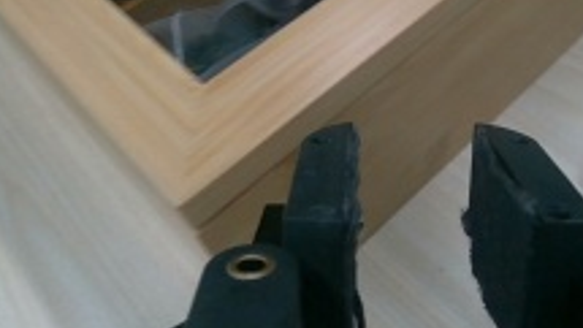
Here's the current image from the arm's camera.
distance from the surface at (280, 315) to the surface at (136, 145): 0.085 meters.
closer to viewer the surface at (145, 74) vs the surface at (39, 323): The surface at (145, 74).
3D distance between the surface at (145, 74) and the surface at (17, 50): 0.180 meters.
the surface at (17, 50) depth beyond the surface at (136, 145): 0.160 meters.
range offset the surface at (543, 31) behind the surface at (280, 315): 0.144 meters.
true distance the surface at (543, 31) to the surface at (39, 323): 0.208 meters.
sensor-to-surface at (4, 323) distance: 0.220 meters.
